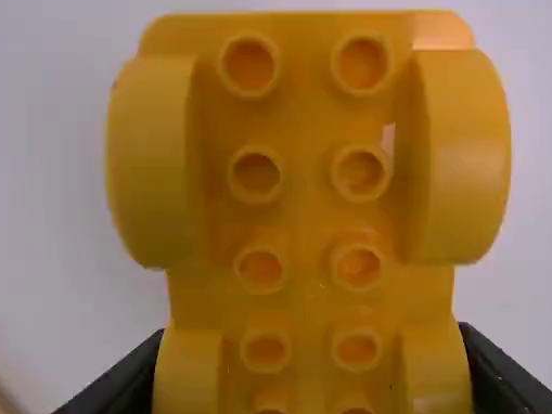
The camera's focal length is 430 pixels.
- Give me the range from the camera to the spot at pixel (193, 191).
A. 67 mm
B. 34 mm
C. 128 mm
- A
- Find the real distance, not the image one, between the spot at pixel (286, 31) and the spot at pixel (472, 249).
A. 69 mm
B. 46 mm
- B
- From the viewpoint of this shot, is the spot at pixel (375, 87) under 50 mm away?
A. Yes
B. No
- B
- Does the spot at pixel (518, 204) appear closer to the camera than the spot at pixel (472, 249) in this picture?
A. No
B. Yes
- A
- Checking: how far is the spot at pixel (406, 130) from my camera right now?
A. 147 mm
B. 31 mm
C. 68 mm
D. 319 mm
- C
